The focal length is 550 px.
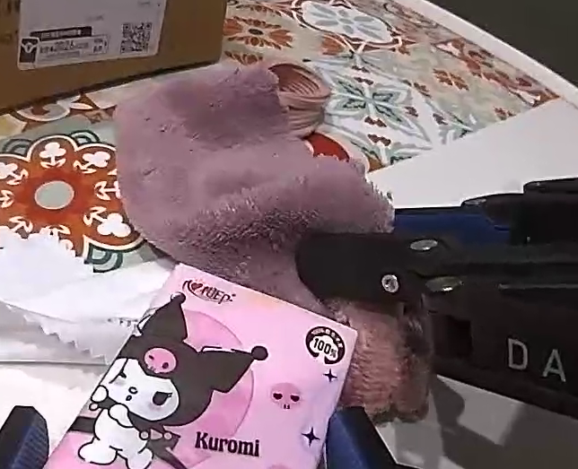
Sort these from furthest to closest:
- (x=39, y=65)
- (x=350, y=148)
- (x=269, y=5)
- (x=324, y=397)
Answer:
(x=269, y=5) > (x=350, y=148) > (x=39, y=65) > (x=324, y=397)

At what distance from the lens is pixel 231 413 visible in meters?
0.11

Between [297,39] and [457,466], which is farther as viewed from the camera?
[297,39]

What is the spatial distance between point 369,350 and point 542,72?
367mm

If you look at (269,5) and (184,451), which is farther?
(269,5)

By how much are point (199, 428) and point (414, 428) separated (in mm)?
73

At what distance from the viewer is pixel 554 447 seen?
0.16 meters

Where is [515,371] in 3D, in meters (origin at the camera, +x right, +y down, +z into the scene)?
(0.042, 0.024, 0.092)

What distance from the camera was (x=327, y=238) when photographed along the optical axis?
0.15 meters

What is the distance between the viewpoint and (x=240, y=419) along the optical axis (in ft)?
0.36

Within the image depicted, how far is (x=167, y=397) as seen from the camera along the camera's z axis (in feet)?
0.36

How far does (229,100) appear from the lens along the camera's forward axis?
0.654 feet

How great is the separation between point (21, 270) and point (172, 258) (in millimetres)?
50

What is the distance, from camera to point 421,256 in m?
0.12

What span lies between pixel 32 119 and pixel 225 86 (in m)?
0.09

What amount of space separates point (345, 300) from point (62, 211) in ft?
0.34

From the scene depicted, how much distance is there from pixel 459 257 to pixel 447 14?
0.41m

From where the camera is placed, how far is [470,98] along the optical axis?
1.105ft

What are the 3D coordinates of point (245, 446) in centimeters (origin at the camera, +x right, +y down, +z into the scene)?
(-0.8, 4.3, 10.7)

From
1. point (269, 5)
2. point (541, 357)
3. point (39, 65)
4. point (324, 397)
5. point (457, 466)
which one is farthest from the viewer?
point (269, 5)

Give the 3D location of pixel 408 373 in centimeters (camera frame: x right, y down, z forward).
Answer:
(3.5, 3.8, 15.1)

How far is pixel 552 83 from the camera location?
40.4cm

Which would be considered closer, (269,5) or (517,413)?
(517,413)
